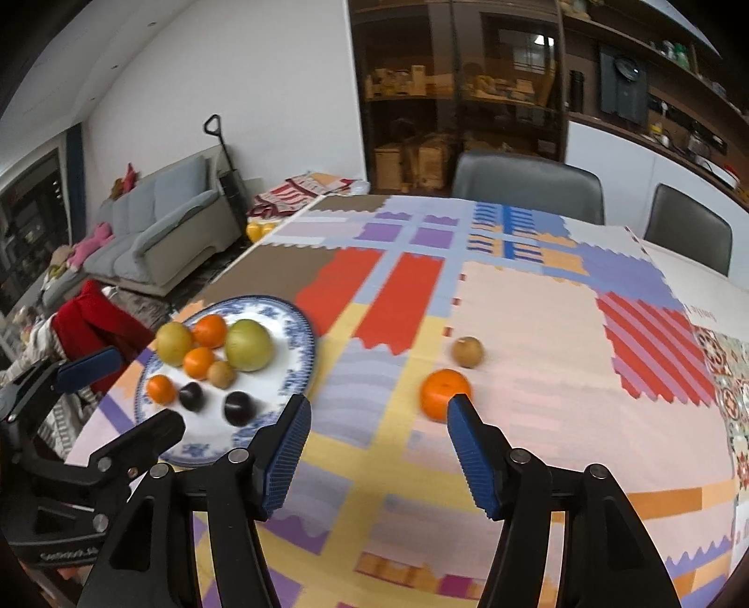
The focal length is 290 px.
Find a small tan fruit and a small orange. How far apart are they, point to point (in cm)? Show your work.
Small tan fruit: pixel (466, 351), depth ≈ 22.9 cm
Small orange: pixel (196, 364), depth ≈ 23.4 cm
Offset in the image plane ≈ 24.7 cm
Depth offset = 23.4 - 22.9 = 0.5 cm
Total distance = √(offset in the image plane² + depth offset²) = √(24.7² + 0.5²) = 24.7 cm
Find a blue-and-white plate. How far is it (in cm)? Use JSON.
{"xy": [209, 437], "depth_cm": 19.7}
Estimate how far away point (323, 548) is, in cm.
14.2
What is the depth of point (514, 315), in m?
0.285
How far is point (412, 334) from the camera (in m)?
0.279
